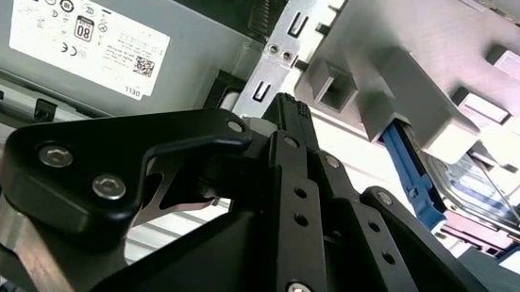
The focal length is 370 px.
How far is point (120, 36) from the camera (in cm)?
19.1
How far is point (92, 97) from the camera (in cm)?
21.0
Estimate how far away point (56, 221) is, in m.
0.071
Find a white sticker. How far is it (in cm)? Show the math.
Pixel: (59, 28)
Edges: (13, 8), (159, 68)
Size in the image = sqrt((159 - 13)**2 + (68 - 8)**2) = 158 px
Real size ~ 7.7 cm
Distance from the camera = focal length * real size / size in the image = 370 * 7.7 / 158 = 18.0 cm
